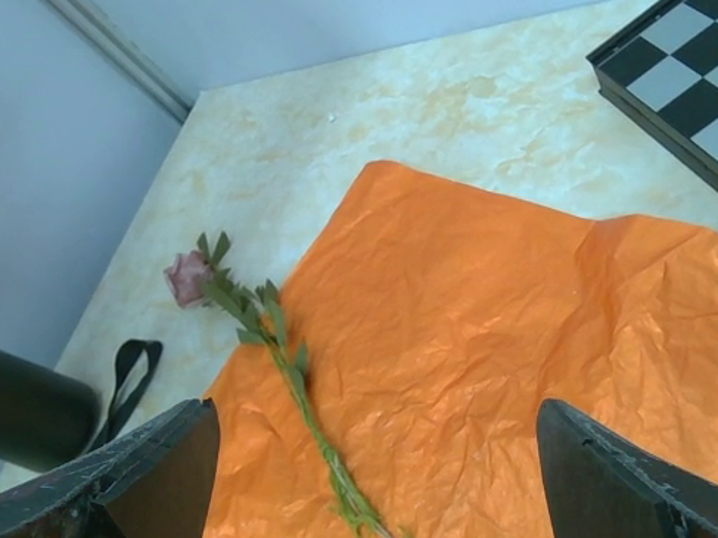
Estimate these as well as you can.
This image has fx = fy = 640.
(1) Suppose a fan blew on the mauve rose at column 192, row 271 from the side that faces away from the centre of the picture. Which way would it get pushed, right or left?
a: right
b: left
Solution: a: right
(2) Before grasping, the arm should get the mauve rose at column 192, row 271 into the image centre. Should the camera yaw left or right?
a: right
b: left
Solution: b: left
